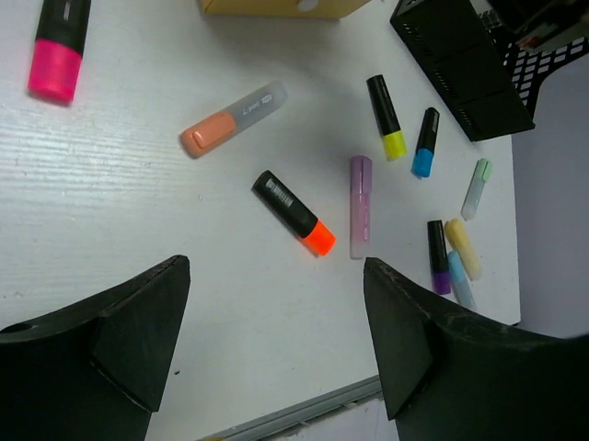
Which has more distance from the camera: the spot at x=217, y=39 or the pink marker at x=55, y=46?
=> The spot at x=217, y=39, by depth.
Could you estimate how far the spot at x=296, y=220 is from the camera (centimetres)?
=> 35 cm or so.
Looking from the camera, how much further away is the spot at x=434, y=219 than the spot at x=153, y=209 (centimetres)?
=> Around 24 cm deeper.
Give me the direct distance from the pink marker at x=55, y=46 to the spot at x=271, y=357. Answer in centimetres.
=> 30 cm
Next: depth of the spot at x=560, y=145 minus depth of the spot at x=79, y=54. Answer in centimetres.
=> Roughly 43 cm farther from the camera.
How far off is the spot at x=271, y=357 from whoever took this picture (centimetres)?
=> Depth: 35 cm.
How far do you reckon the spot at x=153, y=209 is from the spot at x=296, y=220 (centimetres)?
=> Roughly 13 cm in a straight line.
